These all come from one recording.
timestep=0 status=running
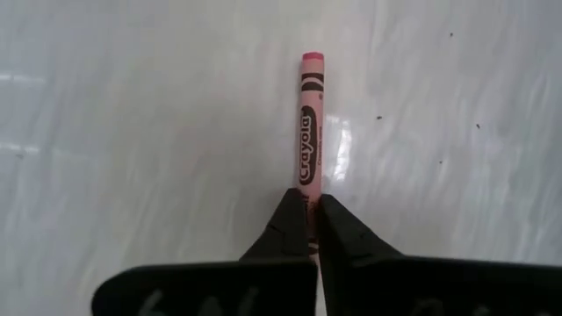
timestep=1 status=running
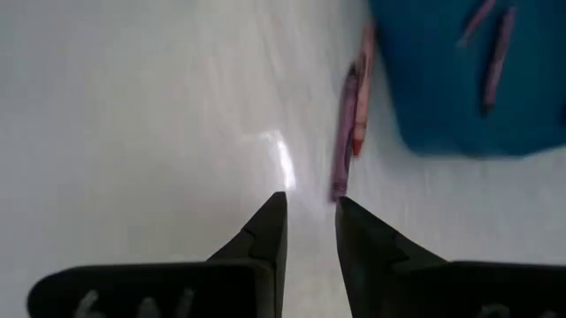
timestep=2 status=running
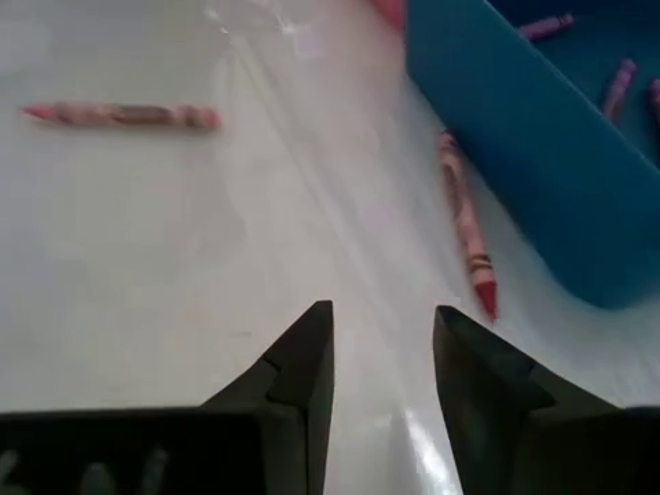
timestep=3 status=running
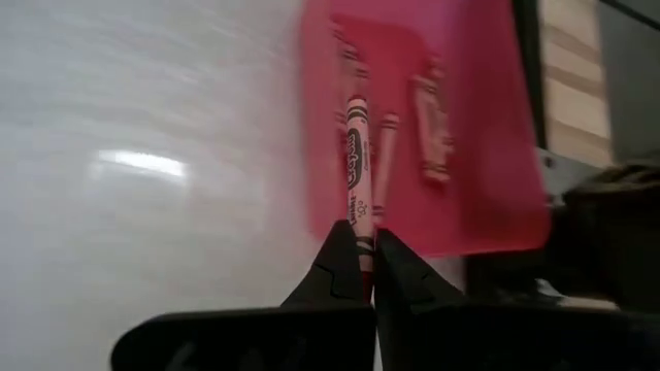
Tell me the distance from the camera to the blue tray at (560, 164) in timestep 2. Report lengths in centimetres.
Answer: 14.6 cm
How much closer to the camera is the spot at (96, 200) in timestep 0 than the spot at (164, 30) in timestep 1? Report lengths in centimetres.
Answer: 10.0 cm
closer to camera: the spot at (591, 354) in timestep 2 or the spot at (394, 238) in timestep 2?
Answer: the spot at (591, 354) in timestep 2
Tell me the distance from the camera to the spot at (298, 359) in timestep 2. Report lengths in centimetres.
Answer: 7.4 cm
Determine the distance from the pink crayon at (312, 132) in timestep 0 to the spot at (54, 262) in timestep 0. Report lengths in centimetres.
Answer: 9.4 cm
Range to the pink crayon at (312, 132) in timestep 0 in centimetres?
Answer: 10.5 cm
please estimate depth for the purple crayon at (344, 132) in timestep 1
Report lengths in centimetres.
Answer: 20.2 cm
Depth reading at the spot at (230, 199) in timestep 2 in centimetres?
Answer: 20.2 cm
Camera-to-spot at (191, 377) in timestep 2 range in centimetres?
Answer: 16.3 cm
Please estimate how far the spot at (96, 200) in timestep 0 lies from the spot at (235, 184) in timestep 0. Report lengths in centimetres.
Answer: 4.5 cm
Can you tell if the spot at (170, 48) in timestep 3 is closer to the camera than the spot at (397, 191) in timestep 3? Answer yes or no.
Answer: yes
